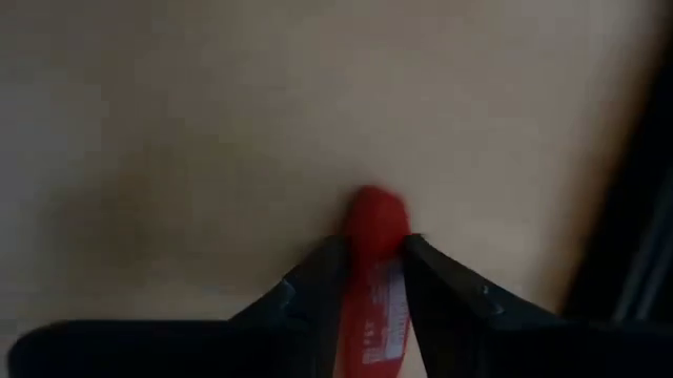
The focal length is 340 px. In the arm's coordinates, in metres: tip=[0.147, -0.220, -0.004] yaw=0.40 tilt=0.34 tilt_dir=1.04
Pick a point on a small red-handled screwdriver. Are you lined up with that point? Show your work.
Small red-handled screwdriver: at (374, 282)
Where the gripper would land: (374, 249)
Gap right in the picture ≈ -0.002 m
Gap up in the picture ≈ -0.009 m
Picture right, in the arm's axes = (cos(yaw), sin(yaw)) = (cos(0.40), sin(0.40)) = (0.921, 0.389)
Picture up, in the arm's axes = (-sin(yaw), cos(yaw)) = (-0.389, 0.921)
Move = gap right × picture right + gap up × picture up = -0.002 × (0.921, 0.389) + (-0.009) × (-0.389, 0.921) = (0.002, -0.009) m
New position = tip + move = (0.147, -0.220) + (0.002, -0.009) = (0.149, -0.229) m
Length of the move = √(0.002² + (-0.009)²) = 0.009 m
Lined up (within 0.02 m)? 0.009 < 0.02, so yes
